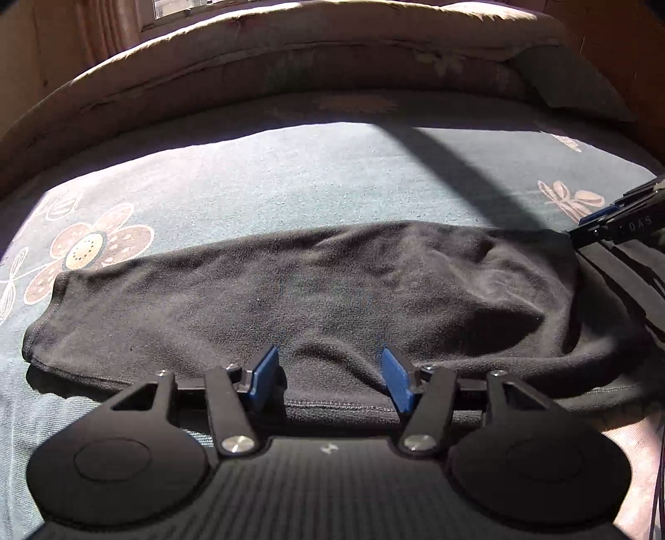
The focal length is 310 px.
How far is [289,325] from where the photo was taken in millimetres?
181

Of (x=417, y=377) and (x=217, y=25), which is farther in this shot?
(x=217, y=25)

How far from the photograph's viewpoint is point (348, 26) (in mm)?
508

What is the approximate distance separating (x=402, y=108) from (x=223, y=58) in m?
0.395

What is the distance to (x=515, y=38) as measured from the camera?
536 mm

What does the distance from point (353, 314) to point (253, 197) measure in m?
0.160

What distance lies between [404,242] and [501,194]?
5.73 inches

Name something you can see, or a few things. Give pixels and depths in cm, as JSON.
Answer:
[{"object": "printed brown flower", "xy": [89, 249], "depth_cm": 24.7}]

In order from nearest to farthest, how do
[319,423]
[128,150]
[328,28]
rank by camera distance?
[319,423] < [128,150] < [328,28]

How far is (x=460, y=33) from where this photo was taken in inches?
21.12

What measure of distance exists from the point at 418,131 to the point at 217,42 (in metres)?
0.474

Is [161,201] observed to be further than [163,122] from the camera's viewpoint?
No

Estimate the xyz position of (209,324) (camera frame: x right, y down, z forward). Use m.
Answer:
(-0.078, 0.031, 0.183)

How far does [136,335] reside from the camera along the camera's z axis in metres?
0.177

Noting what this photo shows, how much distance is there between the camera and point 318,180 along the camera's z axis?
0.972 ft

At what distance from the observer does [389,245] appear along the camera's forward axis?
22.2cm

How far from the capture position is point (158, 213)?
0.902ft

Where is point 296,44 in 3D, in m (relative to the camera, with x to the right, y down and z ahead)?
(-0.080, -0.487, 0.519)
